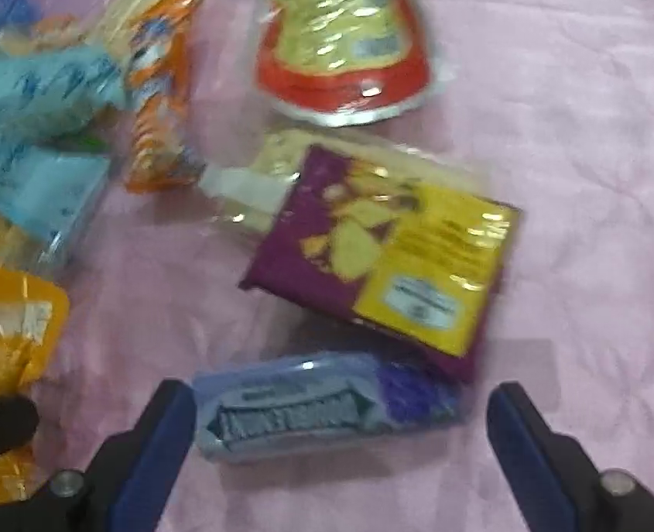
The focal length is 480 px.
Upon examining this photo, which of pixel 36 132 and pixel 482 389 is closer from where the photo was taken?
pixel 482 389

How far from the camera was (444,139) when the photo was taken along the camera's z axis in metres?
0.165

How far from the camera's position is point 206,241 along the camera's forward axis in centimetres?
17.0

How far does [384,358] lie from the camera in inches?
5.16

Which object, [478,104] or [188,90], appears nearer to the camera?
[478,104]

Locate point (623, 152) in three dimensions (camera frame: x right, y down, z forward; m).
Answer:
(0.112, -0.043, 0.151)

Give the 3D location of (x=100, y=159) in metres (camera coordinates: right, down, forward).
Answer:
(-0.089, -0.041, 0.168)

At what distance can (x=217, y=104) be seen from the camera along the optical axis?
0.190m

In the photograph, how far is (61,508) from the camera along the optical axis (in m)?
0.065

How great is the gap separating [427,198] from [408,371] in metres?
0.051

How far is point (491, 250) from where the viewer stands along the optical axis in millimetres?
132

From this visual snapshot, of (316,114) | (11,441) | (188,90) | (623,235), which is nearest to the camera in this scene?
(11,441)

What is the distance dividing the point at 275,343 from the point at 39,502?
0.315 feet

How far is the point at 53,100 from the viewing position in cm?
15.4

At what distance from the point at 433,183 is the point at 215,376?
0.292 feet

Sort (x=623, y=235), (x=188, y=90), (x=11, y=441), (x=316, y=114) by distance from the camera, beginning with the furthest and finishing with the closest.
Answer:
(x=188, y=90) > (x=316, y=114) > (x=623, y=235) > (x=11, y=441)

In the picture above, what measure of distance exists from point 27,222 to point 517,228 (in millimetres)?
180

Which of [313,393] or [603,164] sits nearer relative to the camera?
[313,393]

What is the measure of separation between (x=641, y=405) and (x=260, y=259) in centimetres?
13.0

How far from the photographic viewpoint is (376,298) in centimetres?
13.0

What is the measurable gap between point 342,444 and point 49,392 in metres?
0.121

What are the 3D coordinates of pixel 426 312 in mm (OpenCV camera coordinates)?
(27, 13, 128)

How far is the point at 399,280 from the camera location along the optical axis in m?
0.131
